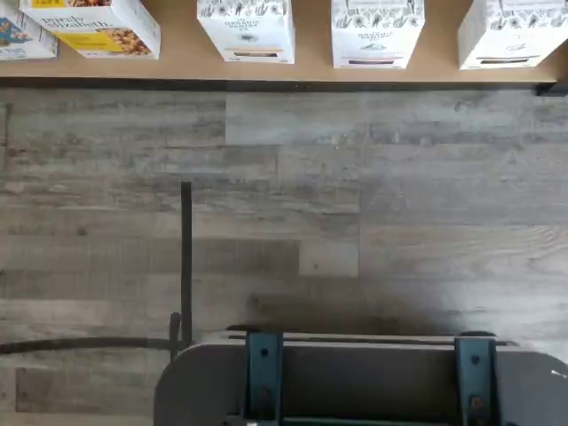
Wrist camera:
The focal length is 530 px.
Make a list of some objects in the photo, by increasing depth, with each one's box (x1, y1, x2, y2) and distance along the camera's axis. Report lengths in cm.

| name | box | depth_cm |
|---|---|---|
| white cardboard box | [458, 0, 568, 69] | 71.6 |
| white cardboard box | [331, 0, 425, 69] | 73.6 |
| white cardboard box | [197, 0, 295, 64] | 76.8 |
| white yellow granola box | [20, 0, 161, 59] | 78.9 |
| white cardboard box | [0, 0, 58, 60] | 84.4 |

